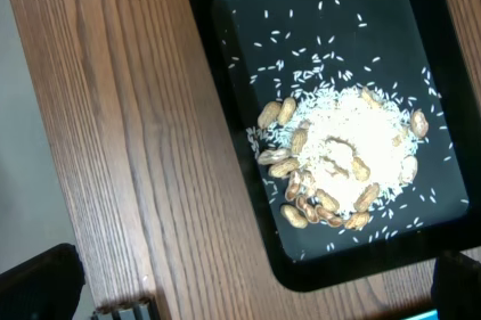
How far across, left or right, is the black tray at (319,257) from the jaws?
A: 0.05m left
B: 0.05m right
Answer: B
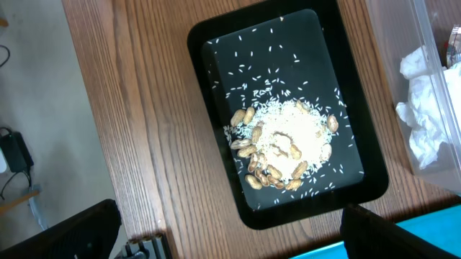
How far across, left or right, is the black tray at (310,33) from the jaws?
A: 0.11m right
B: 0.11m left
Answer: A
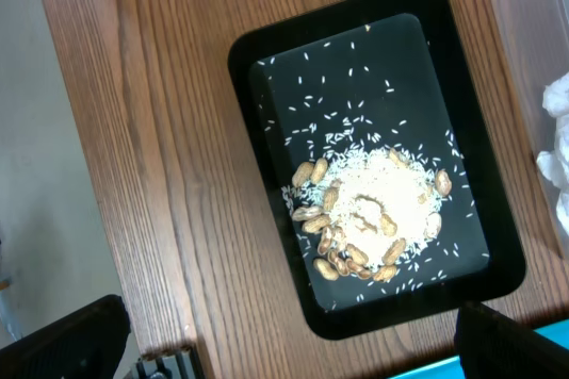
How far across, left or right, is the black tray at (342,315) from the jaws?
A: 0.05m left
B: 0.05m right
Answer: B
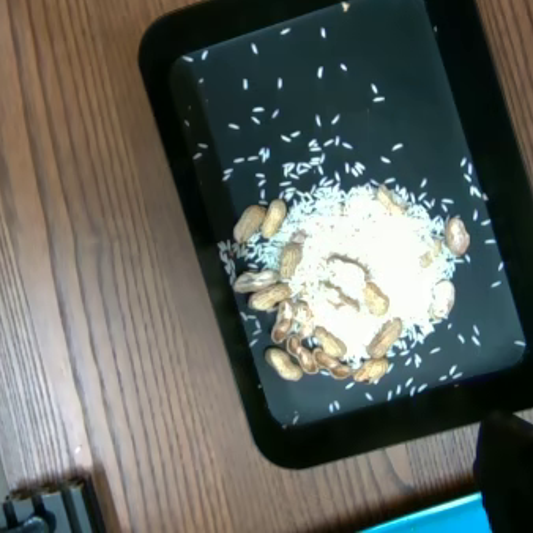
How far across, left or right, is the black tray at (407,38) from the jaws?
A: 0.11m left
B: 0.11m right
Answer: B
